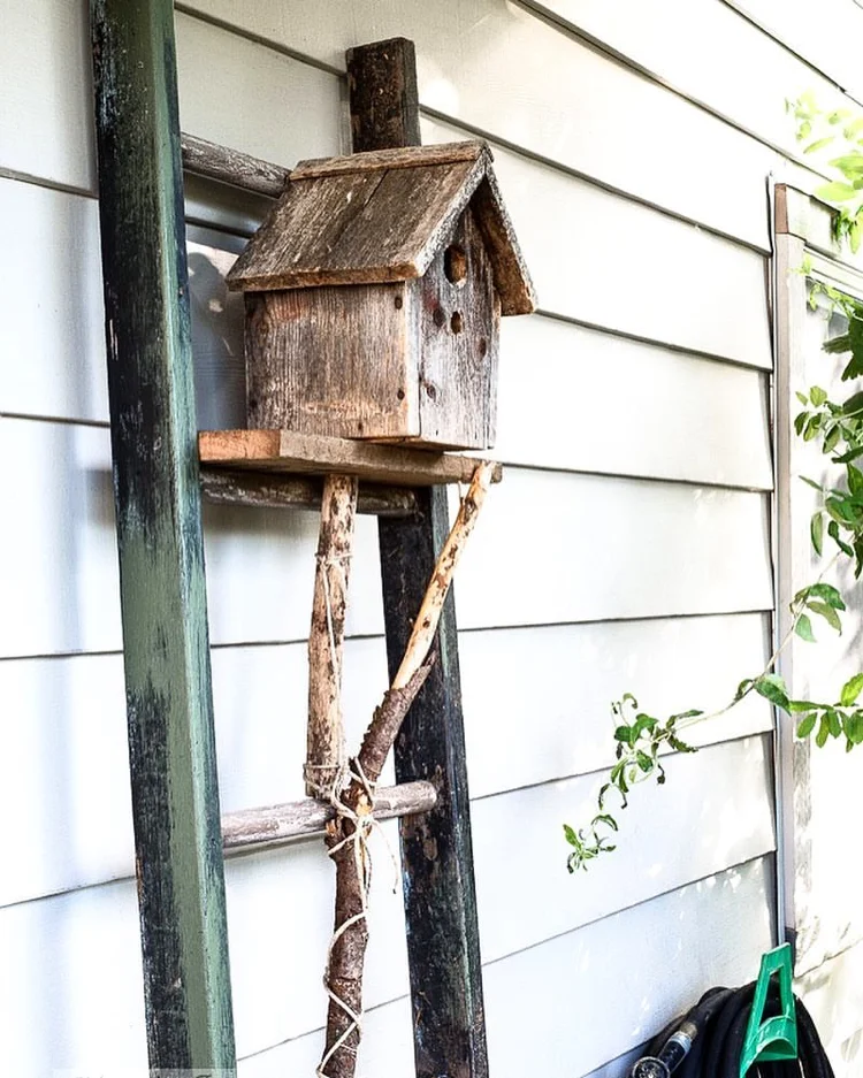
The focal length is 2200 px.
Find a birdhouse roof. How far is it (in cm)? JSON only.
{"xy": [383, 222], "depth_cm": 189.3}
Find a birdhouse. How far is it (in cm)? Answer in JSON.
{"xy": [383, 299], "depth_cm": 187.2}
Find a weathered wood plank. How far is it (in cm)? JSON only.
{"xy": [334, 458], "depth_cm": 183.1}
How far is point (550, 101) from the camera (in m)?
2.547
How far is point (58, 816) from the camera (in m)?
1.809
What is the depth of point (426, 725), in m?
2.097
